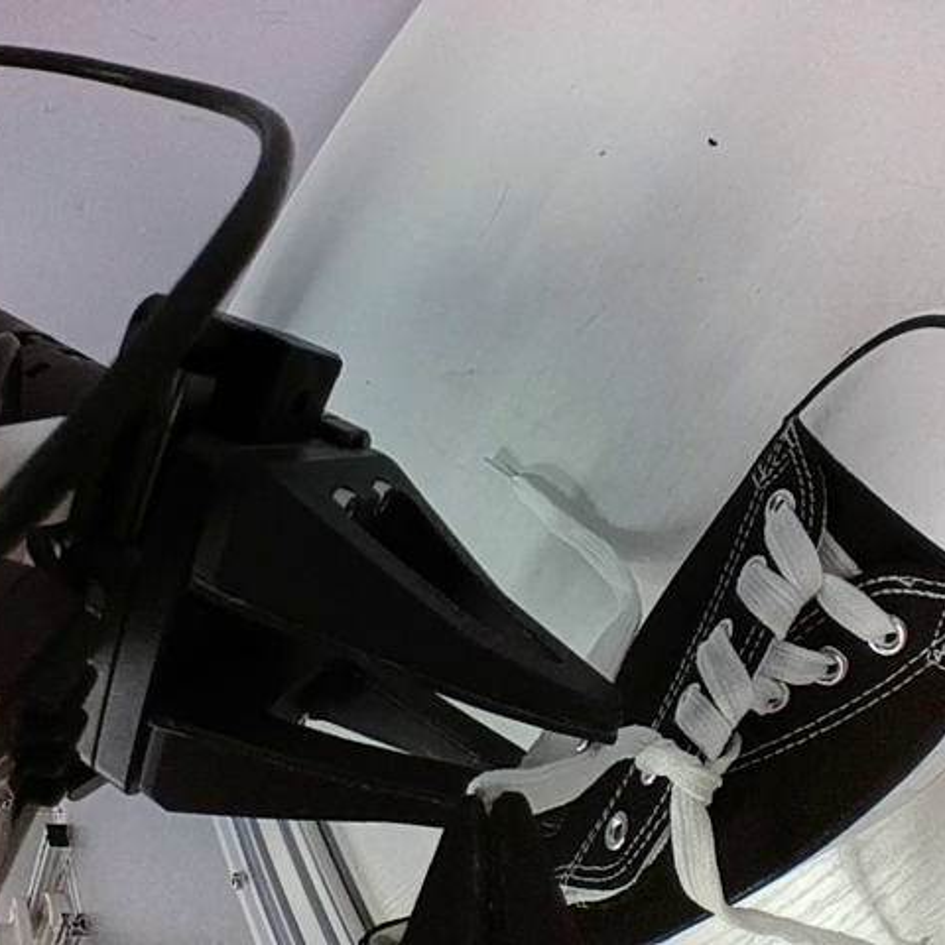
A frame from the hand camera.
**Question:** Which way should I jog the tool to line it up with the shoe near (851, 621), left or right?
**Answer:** right

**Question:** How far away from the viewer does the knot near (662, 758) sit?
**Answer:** 13.1cm

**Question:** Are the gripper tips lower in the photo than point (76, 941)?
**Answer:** no

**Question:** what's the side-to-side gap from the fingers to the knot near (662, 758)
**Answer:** 3.3cm to the right

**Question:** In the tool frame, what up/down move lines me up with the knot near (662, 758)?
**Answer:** 2.4cm down

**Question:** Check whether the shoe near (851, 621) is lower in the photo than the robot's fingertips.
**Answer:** no

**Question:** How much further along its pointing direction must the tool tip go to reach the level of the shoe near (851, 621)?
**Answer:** 4.3cm

